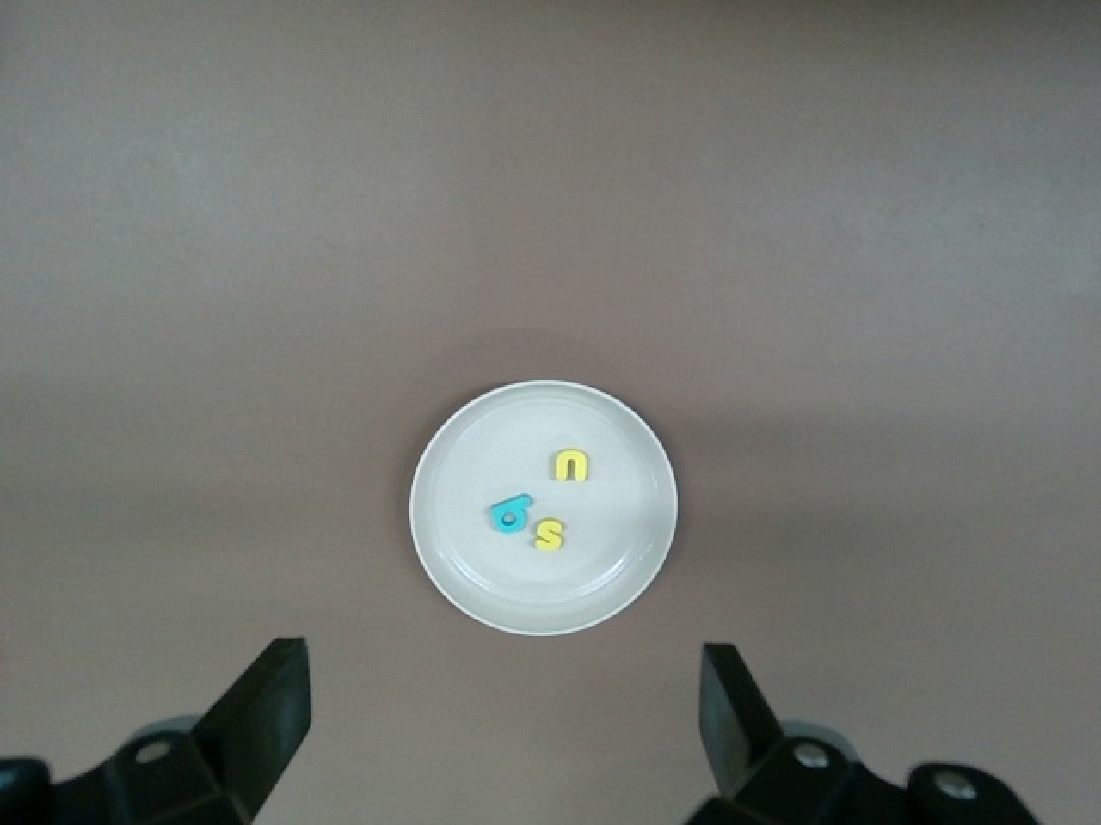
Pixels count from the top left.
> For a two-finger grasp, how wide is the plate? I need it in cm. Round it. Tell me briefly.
Around 20 centimetres across.
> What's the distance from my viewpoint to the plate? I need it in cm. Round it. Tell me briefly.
Close to 51 centimetres.
